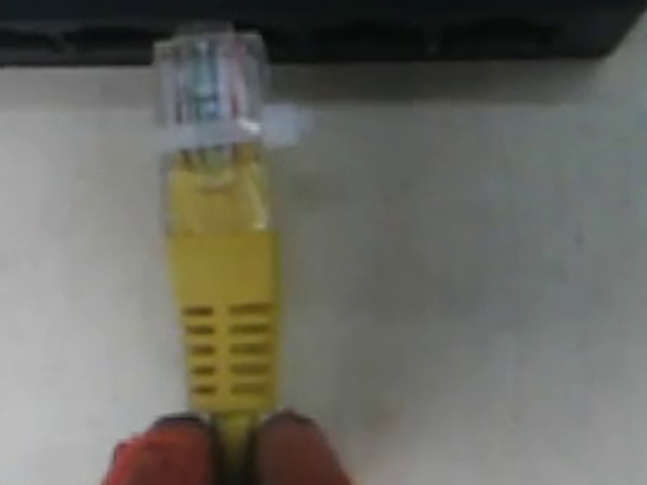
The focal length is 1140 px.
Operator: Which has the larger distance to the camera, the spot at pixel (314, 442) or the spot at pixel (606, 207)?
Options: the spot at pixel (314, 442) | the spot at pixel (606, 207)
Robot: the spot at pixel (606, 207)
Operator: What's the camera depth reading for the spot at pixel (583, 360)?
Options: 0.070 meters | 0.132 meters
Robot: 0.132 meters
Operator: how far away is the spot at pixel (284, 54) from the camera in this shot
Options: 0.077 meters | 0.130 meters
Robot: 0.130 meters
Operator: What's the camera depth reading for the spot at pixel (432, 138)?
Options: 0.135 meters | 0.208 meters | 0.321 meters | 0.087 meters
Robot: 0.135 meters
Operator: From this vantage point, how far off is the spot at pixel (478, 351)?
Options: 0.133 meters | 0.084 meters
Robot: 0.133 meters
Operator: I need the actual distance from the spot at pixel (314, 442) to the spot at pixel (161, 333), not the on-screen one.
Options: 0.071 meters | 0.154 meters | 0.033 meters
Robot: 0.033 meters
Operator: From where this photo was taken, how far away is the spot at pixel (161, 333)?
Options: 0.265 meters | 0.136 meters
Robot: 0.136 meters
